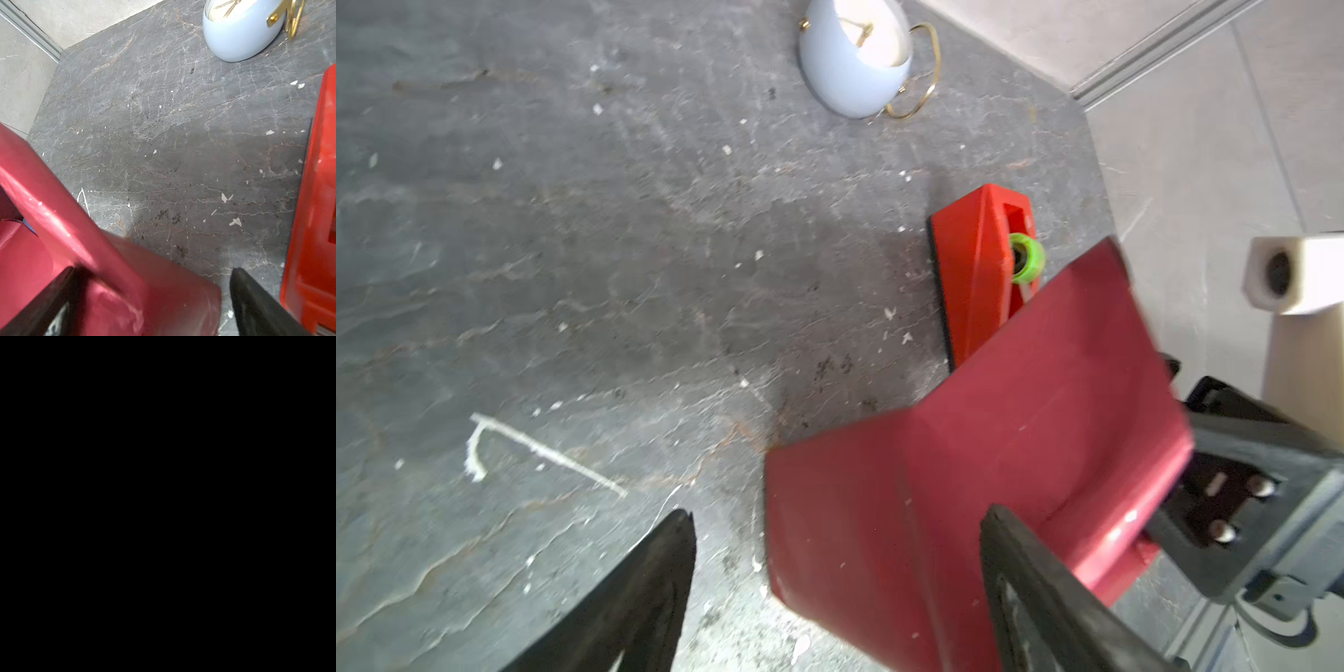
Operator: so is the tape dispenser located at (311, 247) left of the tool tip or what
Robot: no
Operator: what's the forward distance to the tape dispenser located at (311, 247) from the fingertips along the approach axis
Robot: about 1.5 cm
